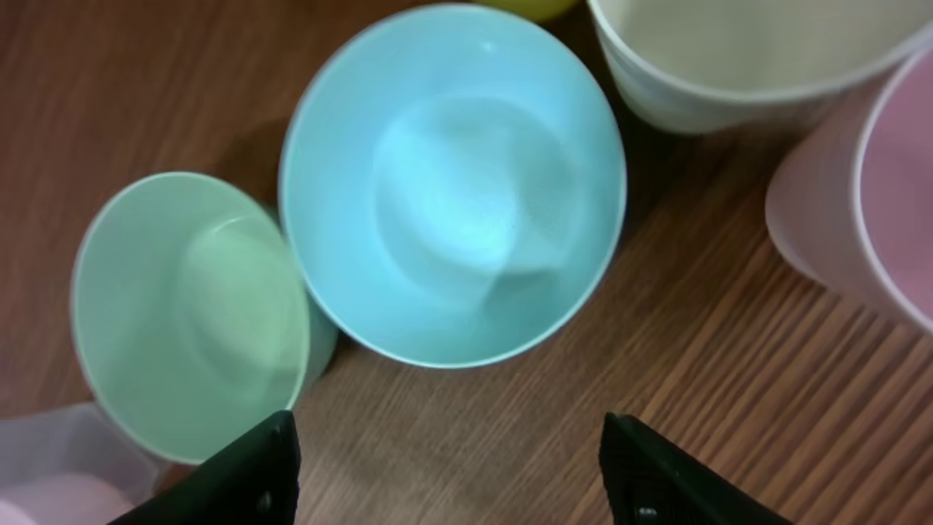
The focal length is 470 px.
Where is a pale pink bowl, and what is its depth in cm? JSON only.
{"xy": [875, 190], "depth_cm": 16.2}
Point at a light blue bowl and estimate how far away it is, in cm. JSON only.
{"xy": [454, 184], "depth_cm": 20.3}
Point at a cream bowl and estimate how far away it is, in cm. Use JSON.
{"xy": [744, 59], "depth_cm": 17.1}
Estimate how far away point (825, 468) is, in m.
0.173
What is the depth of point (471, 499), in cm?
21.1
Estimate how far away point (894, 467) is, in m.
0.167
